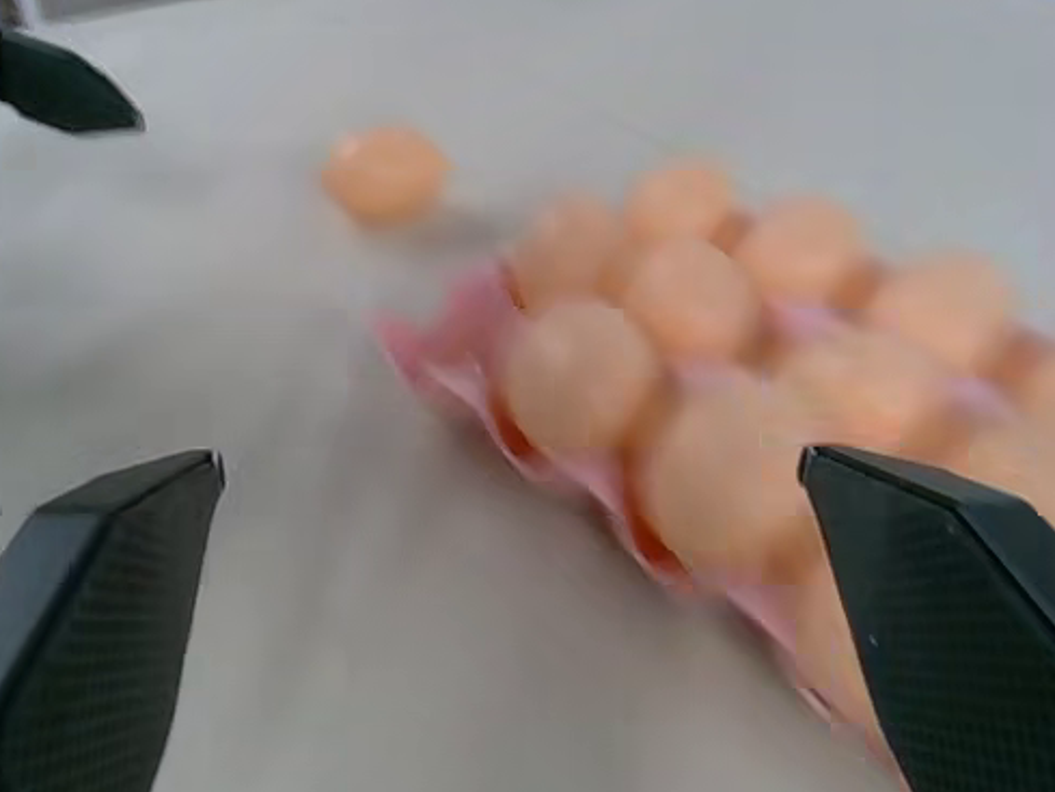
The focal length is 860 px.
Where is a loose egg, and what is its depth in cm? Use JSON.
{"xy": [389, 173], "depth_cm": 32.3}
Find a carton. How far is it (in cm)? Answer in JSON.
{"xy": [445, 357], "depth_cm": 24.7}
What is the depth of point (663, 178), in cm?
27.6
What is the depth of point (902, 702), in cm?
8.1
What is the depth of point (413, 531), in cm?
22.4
